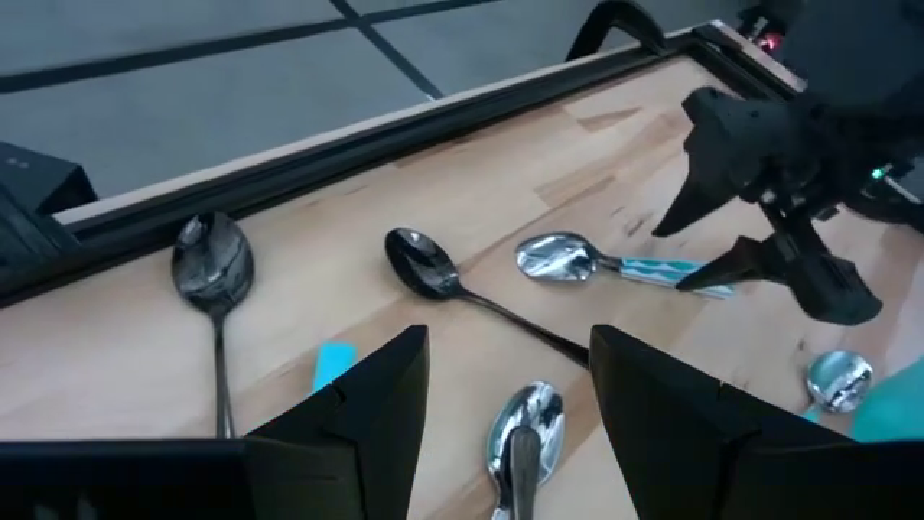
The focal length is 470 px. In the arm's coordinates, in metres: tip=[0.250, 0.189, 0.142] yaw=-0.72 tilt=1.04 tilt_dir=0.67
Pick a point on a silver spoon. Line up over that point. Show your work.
Silver spoon: at (212, 257)
Where the gripper would land: (398, 487)
Error right in the picture ≈ -0.108 m
Error up in the picture ≈ 0.096 m
Picture right, in the arm's axes = (cos(yaw), sin(yaw)) = (cos(-0.72), sin(-0.72)) = (0.752, -0.659)
Picture up, in the arm's axes = (-sin(yaw), cos(yaw)) = (0.659, 0.752)
Move = error right * picture right + error up * picture up = -0.108 * (0.752, -0.659) + 0.096 * (0.659, 0.752) = (-0.018, 0.143) m
New position = tip + move = (0.250, 0.189) + (-0.018, 0.143) = (0.232, 0.332) m
Length of the move = sqrt((-0.018)^2 + 0.143^2) = 0.144 m
Lined up before the move (within 0.02 m)? 0.144 >= 0.02, so no
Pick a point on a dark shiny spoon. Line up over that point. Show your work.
Dark shiny spoon: at (422, 262)
Where the gripper would land: (398, 487)
Error right in the picture ≈ 0.000 m
Error up in the picture ≈ 0.120 m
Picture right, in the arm's axes = (cos(yaw), sin(yaw)) = (cos(-0.72), sin(-0.72)) = (0.752, -0.659)
Picture up, in the arm's axes = (-sin(yaw), cos(yaw)) = (0.659, 0.752)
Move = error right * picture right + error up * picture up = 0.000 * (0.752, -0.659) + 0.120 * (0.659, 0.752) = (0.079, 0.090) m
New position = tip + move = (0.250, 0.189) + (0.079, 0.090) = (0.329, 0.279) m
Length of the move = sqrt(0.079^2 + 0.090^2) = 0.120 m
Lined up before the move (within 0.02 m)? 0.120 >= 0.02, so no
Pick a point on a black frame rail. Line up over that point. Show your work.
Black frame rail: at (130, 231)
Where the gripper would land: (398, 487)
Error right in the picture ≈ -0.151 m
Error up in the picture ≈ 0.106 m
Picture right, in the arm's axes = (cos(yaw), sin(yaw)) = (cos(-0.72), sin(-0.72)) = (0.752, -0.659)
Picture up, in the arm's axes = (-sin(yaw), cos(yaw)) = (0.659, 0.752)
Move = error right * picture right + error up * picture up = -0.151 * (0.752, -0.659) + 0.106 * (0.659, 0.752) = (-0.044, 0.179) m
New position = tip + move = (0.250, 0.189) + (-0.044, 0.179) = (0.206, 0.368) m
Length of the move = sqrt((-0.044)^2 + 0.179^2) = 0.184 m
Lined up before the move (within 0.02 m)? 0.184 >= 0.02, so no
